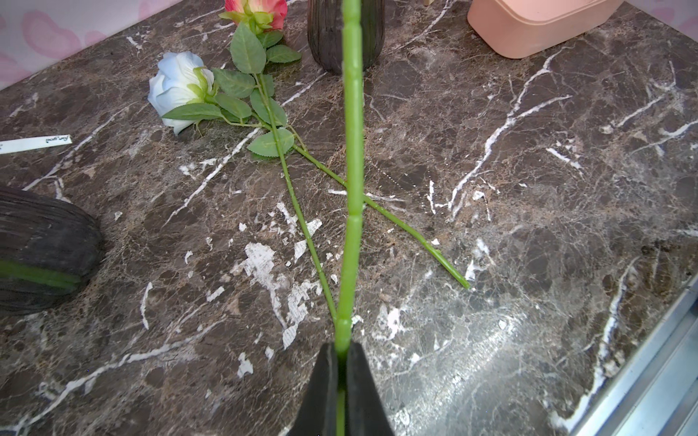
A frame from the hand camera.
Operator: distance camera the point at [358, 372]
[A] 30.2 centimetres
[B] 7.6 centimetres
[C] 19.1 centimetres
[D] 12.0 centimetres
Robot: B
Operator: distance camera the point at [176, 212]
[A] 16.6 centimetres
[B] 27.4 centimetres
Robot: B
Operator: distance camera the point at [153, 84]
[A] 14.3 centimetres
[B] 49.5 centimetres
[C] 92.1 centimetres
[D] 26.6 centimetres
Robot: D
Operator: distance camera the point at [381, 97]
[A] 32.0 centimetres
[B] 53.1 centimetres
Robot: A
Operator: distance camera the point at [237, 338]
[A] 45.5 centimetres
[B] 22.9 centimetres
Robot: B
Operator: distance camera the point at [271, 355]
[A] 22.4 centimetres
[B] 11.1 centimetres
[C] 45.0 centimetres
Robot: A
